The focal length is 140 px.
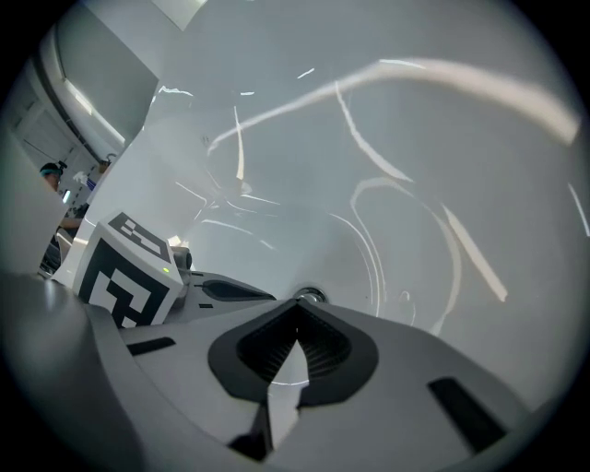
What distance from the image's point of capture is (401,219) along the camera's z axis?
13.6 centimetres

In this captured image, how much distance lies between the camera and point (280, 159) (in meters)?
0.211

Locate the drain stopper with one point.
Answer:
[311,296]

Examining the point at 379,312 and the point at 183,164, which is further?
the point at 183,164

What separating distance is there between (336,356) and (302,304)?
4.1 centimetres

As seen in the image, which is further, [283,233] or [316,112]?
[283,233]

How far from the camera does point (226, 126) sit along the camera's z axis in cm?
23.4

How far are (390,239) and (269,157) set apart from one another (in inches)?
8.71

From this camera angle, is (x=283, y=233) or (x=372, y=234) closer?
(x=372, y=234)

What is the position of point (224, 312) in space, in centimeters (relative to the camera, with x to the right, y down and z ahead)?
(-6.6, 7.2, 11.0)

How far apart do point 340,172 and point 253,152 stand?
16.8cm

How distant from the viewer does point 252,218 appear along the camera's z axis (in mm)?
283

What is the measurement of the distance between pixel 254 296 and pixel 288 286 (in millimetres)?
89

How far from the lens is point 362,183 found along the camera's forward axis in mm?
159

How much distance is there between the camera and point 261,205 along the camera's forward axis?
265mm

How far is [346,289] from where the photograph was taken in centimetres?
18.3

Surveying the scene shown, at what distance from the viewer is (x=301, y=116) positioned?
0.516 feet

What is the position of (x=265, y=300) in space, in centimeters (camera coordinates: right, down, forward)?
(-3.7, 8.0, 15.7)
